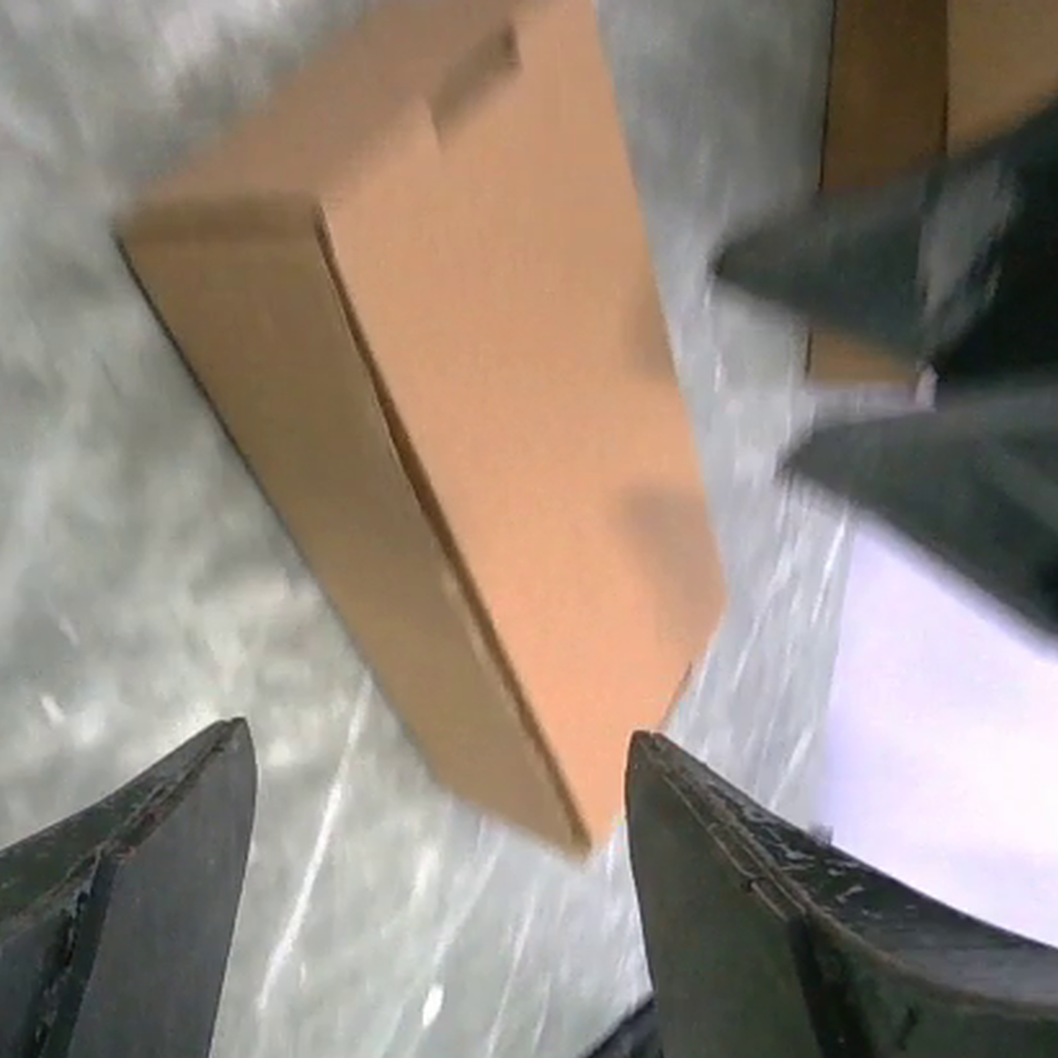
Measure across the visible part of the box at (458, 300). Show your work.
True size ≈ 18.0 cm
Edges: (317, 59), (682, 682)
Apparent size = √((682 − 317)² + (682 − 59)²) = 722 px
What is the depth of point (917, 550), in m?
0.206
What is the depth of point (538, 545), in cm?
21.3
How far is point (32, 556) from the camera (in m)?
0.176
